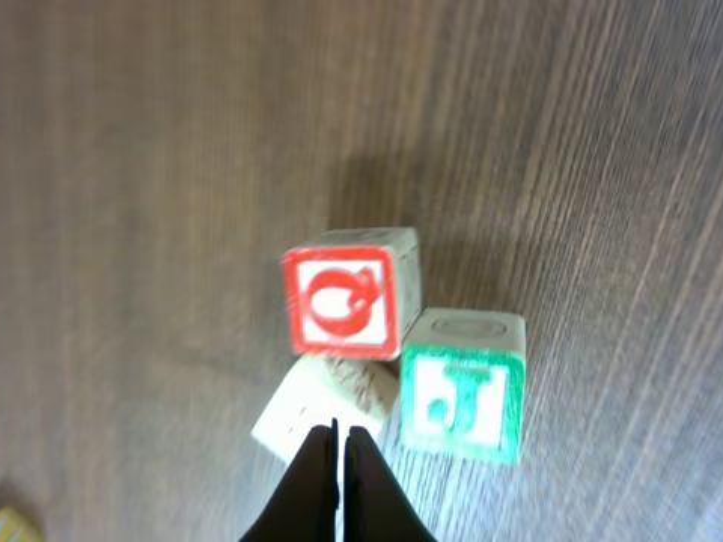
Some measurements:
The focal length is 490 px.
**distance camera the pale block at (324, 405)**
0.137 meters.

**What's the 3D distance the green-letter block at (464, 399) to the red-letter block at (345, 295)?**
0.040 meters.

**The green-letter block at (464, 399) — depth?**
0.124 meters.

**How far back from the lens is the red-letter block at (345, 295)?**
0.126 meters.

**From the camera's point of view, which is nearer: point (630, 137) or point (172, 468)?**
Point (630, 137).

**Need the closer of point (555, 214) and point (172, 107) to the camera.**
Point (555, 214).

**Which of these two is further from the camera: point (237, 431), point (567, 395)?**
Point (237, 431).

